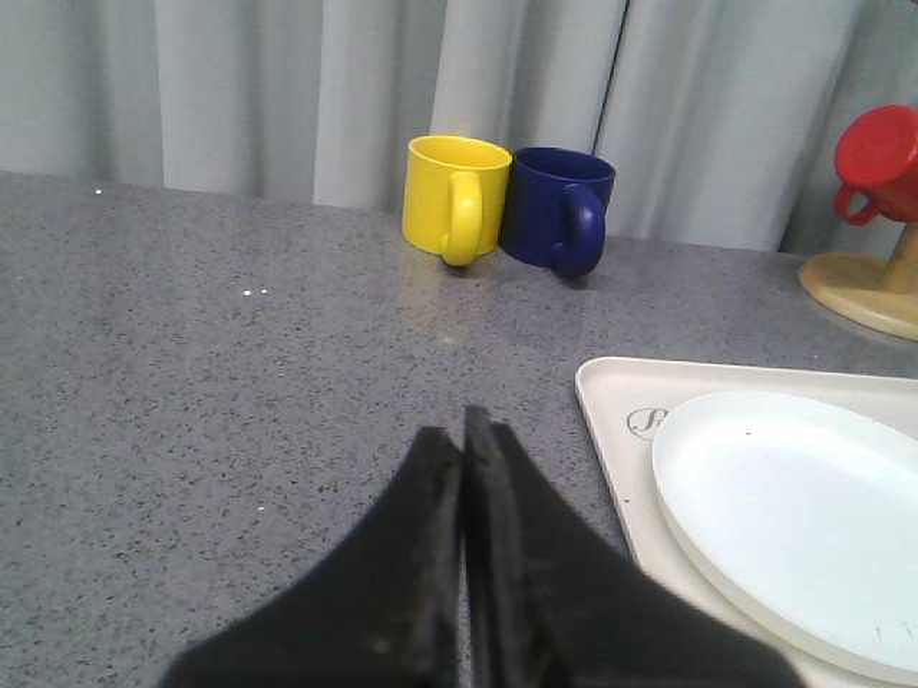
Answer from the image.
1. Which is horizontally closer to the image's right edge, the red mug at x=878, y=149 or the dark blue mug at x=552, y=225?
the red mug
2. If you flipped this picture across its vertical axis, on which side of the red mug at x=878, y=149 would the yellow mug at x=456, y=172 be: left or right?
right
